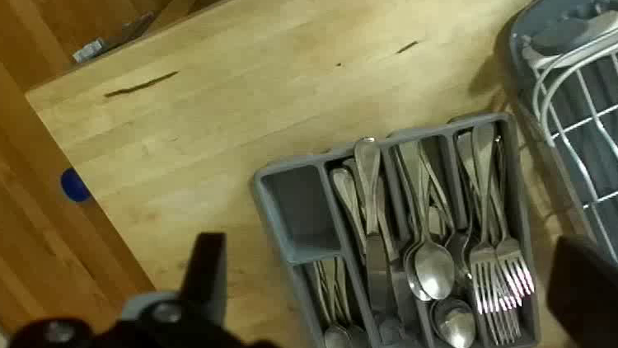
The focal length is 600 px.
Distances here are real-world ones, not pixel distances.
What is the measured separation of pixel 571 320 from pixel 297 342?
0.644 m

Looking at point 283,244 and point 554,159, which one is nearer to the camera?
point 554,159

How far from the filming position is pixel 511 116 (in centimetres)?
57.3

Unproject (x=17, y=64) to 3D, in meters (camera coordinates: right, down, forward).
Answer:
(-0.765, -0.287, 1.554)

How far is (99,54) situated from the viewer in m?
0.620

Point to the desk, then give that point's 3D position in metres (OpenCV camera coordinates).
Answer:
(234, 88), at (-0.075, -0.086, 0.608)

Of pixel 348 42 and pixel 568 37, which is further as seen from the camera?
pixel 348 42

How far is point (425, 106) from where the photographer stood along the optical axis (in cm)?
61.5

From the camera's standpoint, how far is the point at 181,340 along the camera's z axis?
105 mm

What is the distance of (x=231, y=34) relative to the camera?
583mm

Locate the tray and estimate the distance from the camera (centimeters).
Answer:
[304,209], 66.4 centimeters

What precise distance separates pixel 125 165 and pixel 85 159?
44 millimetres

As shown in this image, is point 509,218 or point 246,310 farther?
point 246,310

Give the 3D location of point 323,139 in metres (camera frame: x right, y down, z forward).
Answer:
(0.014, -0.035, 0.633)

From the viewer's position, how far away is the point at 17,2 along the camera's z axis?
1.479 metres

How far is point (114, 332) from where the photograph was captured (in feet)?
0.373

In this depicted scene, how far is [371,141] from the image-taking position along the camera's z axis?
0.581 m

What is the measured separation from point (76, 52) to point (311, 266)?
112.1 cm

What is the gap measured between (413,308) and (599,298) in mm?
581
